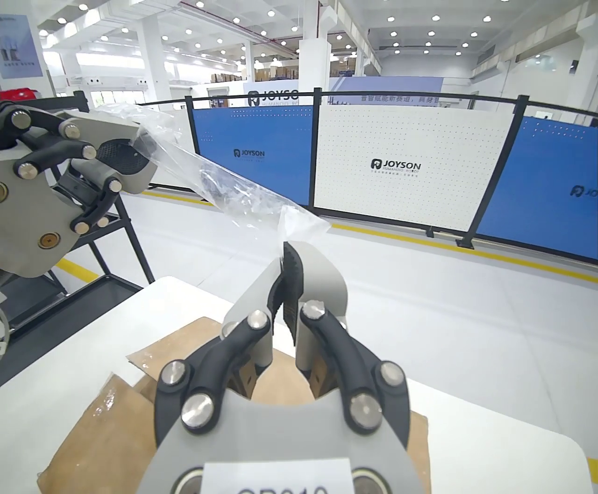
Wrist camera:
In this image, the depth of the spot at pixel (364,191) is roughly two hundred twenty centimetres.
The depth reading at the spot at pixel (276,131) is two hundred twenty-two centimetres.
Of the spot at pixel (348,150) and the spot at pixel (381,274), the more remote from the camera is the spot at pixel (348,150).
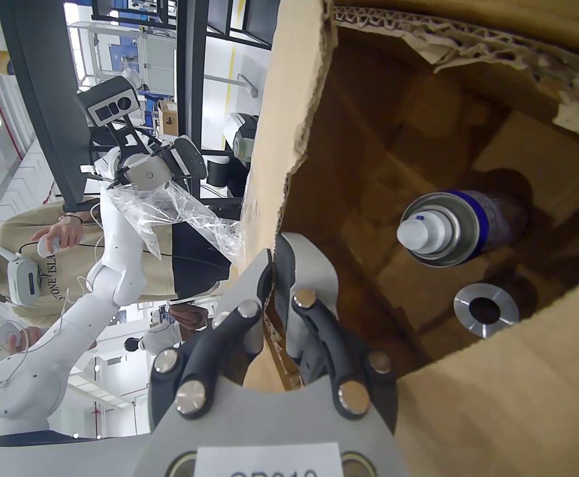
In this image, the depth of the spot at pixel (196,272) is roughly eighty-one centimetres.
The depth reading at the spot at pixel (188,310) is one hundred fifteen centimetres.
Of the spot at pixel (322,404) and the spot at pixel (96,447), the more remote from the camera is the spot at pixel (96,447).
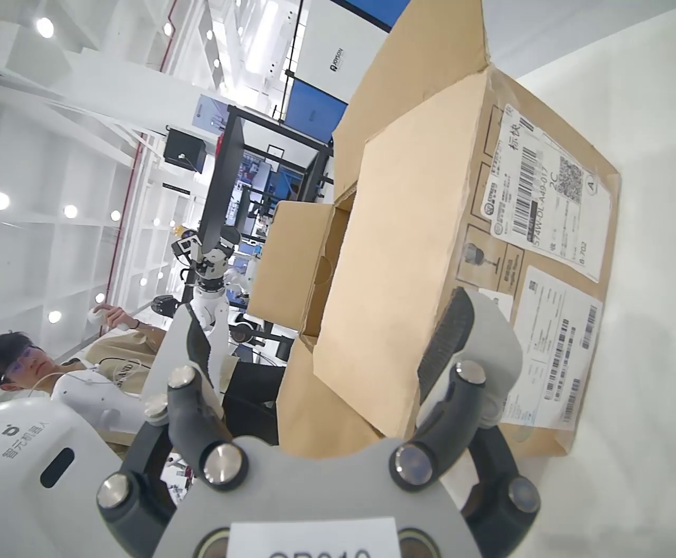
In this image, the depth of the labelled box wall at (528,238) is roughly sixteen centimetres.
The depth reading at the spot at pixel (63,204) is four hundred twelve centimetres.
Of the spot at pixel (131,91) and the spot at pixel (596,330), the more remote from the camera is the spot at pixel (131,91).
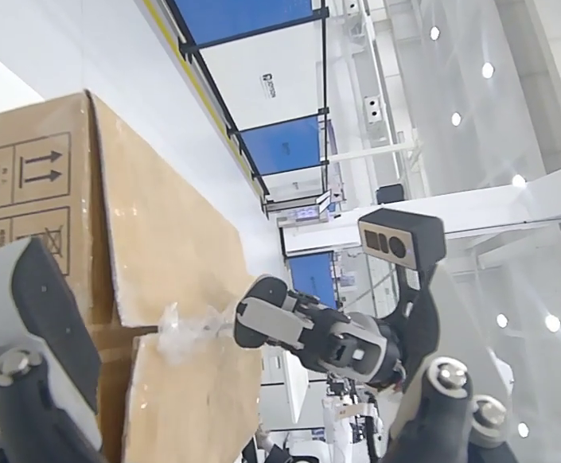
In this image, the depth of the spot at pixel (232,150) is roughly four hundred seventeen centimetres.
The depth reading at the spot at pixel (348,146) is six hundred fifty-nine centimetres.
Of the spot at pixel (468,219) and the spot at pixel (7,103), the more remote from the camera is the spot at pixel (468,219).
